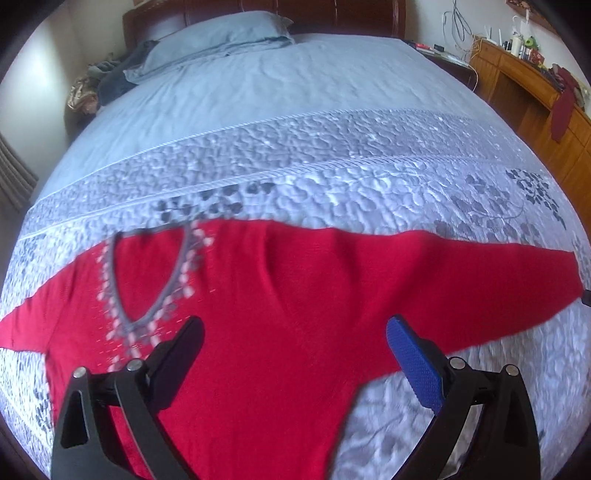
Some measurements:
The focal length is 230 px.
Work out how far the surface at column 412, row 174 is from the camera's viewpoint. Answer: 274mm
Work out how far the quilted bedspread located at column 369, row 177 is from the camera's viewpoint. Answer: 282mm
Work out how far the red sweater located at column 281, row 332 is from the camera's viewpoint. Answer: 197mm
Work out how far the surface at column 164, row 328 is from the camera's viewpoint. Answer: 209mm
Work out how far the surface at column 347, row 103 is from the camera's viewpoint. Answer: 392mm
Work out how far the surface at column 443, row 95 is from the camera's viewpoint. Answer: 413mm
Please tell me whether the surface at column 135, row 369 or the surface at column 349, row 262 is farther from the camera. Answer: the surface at column 349, row 262
